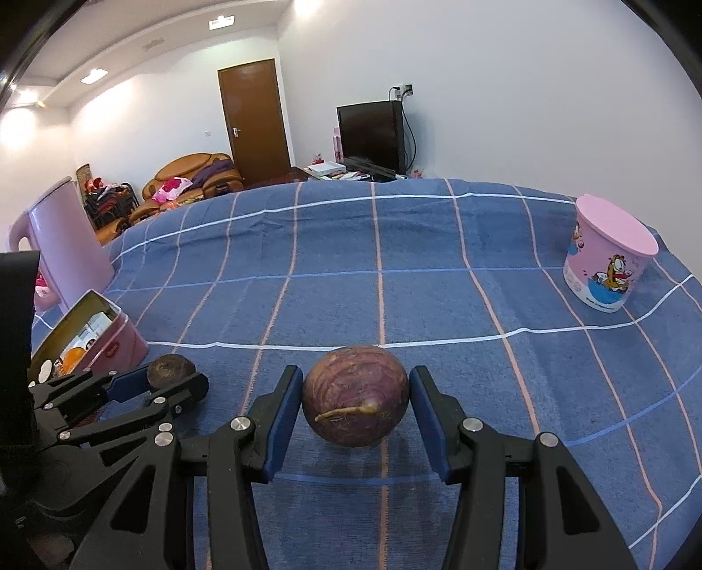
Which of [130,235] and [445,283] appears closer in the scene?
[445,283]

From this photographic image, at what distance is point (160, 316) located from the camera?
0.24 m

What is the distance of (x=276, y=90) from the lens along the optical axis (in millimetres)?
3054

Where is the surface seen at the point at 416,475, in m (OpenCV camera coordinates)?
(0.032, 0.088, 0.114)

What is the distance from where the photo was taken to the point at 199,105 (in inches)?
103.76

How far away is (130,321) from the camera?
0.18 meters

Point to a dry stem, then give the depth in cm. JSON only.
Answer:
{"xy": [369, 409], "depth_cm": 9.4}

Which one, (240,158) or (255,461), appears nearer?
(255,461)

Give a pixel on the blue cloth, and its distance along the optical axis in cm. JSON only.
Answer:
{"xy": [395, 272], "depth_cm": 25.1}

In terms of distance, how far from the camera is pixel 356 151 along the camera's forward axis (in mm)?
1693

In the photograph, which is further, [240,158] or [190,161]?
[240,158]

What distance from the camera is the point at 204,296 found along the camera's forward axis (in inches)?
9.98

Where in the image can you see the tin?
(112, 338)

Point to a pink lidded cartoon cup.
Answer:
(608, 254)

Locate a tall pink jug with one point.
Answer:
[66,246]

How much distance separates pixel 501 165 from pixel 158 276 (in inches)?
48.21

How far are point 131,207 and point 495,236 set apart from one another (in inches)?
169.03

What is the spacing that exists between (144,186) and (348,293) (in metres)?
4.36

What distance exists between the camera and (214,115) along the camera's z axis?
2854 millimetres

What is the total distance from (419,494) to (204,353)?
18.4cm

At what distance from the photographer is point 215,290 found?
0.847 feet

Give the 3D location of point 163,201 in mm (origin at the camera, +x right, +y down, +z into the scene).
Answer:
(-2250, -1190, 2451)
